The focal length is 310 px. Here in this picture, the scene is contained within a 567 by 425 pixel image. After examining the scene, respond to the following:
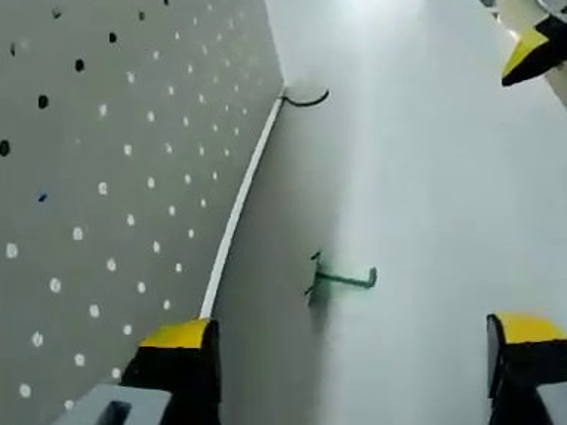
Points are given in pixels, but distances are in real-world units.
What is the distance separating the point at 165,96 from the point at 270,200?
0.439 ft

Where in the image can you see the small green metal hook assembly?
(339, 280)

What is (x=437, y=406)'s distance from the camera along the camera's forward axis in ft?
0.481

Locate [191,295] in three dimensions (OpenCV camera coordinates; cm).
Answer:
(-6.5, 5.8, 20.8)

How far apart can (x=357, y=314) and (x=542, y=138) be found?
0.844 ft

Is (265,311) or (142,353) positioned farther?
(265,311)

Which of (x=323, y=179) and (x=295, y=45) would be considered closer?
(x=323, y=179)

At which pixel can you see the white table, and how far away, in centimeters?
[464, 197], 22.4 centimeters

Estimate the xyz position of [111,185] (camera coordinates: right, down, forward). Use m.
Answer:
(-0.087, -0.010, 0.139)

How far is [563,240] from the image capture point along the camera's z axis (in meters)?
0.172

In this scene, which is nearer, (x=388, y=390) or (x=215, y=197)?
(x=388, y=390)

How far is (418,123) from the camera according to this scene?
0.939ft

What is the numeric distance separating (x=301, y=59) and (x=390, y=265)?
342 mm

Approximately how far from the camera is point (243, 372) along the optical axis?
0.635 ft

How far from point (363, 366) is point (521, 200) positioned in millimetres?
183

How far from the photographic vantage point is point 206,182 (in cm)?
22.6

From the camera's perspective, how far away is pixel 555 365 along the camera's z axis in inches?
2.14

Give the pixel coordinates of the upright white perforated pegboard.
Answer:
(64, 108)

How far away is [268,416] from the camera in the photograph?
0.563 ft

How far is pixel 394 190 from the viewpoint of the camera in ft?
0.811
